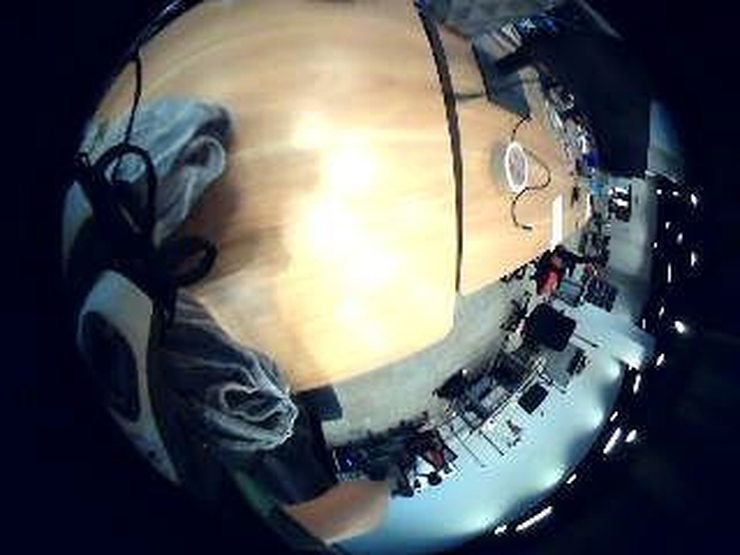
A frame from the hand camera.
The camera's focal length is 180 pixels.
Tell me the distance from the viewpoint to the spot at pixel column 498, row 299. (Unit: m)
Roughly 1.766 metres.
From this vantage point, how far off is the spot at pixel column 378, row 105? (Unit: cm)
Roughly 16.3 centimetres.
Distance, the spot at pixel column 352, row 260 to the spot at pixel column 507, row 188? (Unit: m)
Roughly 0.356 metres.
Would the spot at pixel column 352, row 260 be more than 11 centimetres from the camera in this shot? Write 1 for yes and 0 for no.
1
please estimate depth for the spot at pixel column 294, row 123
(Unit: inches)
Roughly 5.6 inches.
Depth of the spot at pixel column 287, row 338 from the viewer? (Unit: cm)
Roughly 20.3 centimetres.
